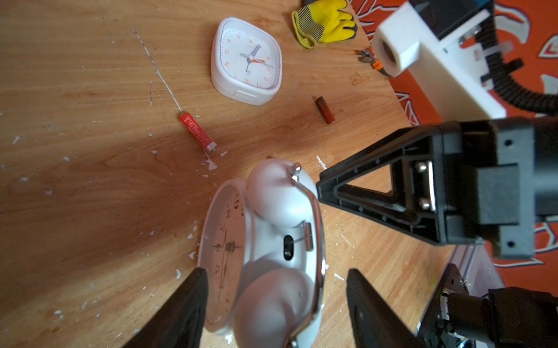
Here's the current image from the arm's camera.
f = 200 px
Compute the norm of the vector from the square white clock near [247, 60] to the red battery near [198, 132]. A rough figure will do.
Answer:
Roughly 0.12 meters in a straight line.
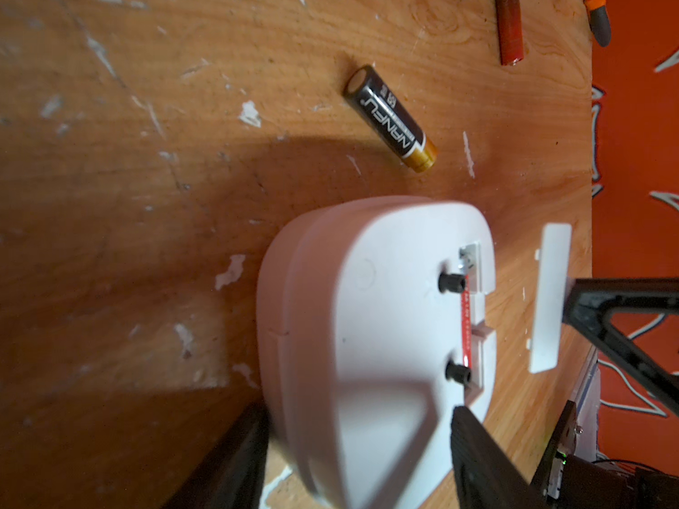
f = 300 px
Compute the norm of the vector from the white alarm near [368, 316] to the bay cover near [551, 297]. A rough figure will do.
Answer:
Roughly 0.10 meters in a straight line.
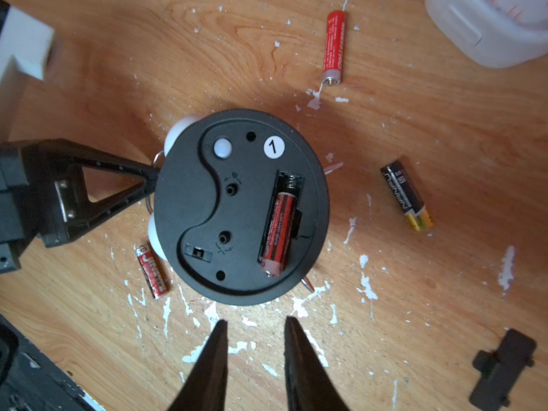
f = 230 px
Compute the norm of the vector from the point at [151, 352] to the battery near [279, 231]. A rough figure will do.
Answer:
Roughly 0.19 meters in a straight line.
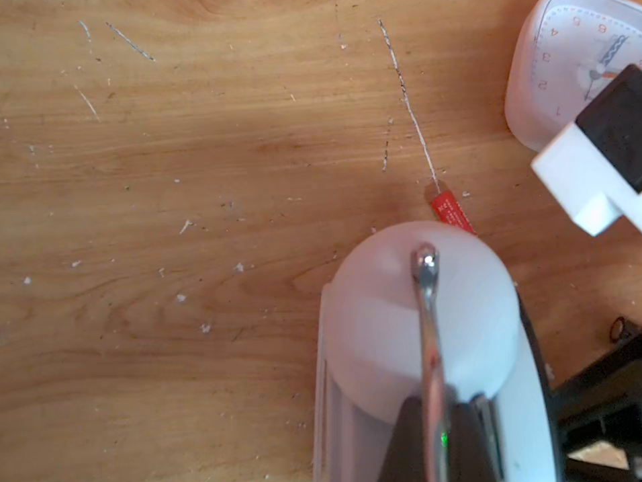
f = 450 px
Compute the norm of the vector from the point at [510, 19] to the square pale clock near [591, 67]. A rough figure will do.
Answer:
Roughly 0.07 meters in a straight line.
